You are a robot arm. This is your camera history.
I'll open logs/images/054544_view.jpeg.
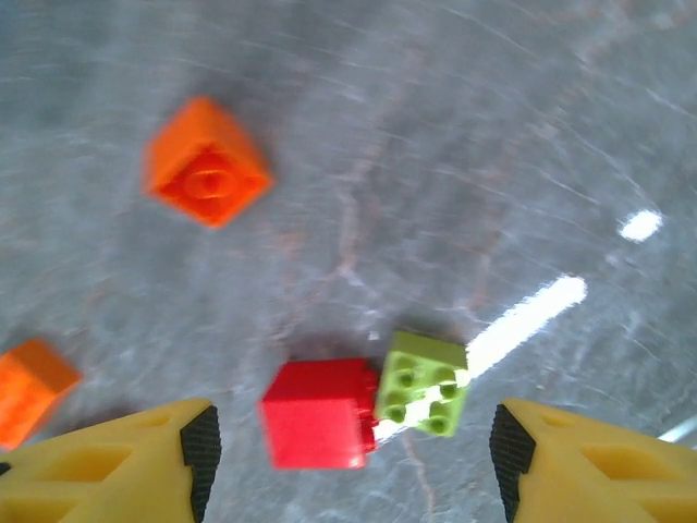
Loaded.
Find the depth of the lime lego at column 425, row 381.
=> Approximately 16.2 centimetres.
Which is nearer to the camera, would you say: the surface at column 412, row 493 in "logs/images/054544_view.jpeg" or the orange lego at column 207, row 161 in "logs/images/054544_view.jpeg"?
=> It's the orange lego at column 207, row 161 in "logs/images/054544_view.jpeg".
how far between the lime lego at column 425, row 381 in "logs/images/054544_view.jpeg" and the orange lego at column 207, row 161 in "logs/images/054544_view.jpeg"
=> Just about 11.4 centimetres.
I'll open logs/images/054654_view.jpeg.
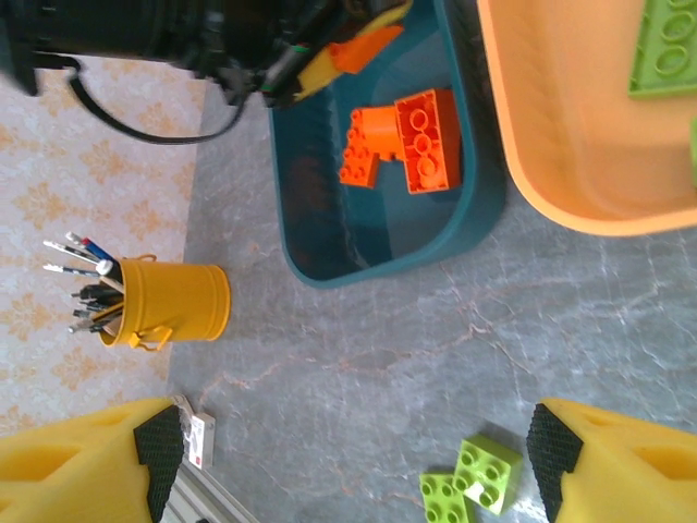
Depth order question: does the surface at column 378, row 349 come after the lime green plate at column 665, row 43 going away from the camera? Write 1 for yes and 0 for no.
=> 1
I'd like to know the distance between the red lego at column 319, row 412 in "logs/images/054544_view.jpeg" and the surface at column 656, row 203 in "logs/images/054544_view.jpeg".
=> approx 14.4 centimetres
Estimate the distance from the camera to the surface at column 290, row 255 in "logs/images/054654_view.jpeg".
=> Close to 31.4 centimetres.
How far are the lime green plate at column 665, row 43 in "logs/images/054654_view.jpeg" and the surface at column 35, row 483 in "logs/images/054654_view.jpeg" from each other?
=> Approximately 28.2 centimetres.
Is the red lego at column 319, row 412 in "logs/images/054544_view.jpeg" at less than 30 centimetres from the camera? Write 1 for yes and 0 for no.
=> 1
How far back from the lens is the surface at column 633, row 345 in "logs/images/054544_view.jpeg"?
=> About 16.5 centimetres.
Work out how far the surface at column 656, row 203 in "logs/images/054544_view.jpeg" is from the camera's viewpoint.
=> 15.1 centimetres from the camera.
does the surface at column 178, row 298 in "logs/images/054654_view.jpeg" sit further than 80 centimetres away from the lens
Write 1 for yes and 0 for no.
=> 0
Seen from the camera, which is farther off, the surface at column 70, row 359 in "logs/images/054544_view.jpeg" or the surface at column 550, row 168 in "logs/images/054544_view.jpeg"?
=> The surface at column 70, row 359 in "logs/images/054544_view.jpeg" is more distant.
